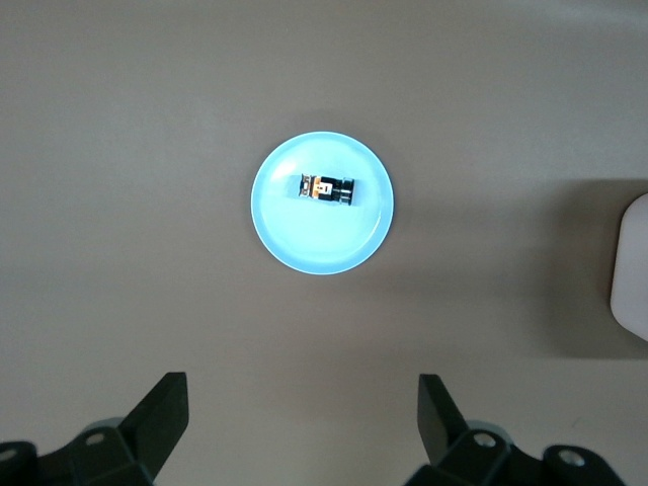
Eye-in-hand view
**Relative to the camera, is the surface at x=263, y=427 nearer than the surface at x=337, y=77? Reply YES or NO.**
NO

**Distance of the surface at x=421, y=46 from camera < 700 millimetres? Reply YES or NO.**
YES

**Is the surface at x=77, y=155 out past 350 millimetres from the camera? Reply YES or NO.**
YES

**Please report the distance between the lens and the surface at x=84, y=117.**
Roughly 509 millimetres.

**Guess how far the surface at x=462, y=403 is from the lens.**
Close to 579 millimetres.

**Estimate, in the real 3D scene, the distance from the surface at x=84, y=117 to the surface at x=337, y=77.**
That's roughly 335 millimetres.

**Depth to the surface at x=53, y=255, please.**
About 540 millimetres.

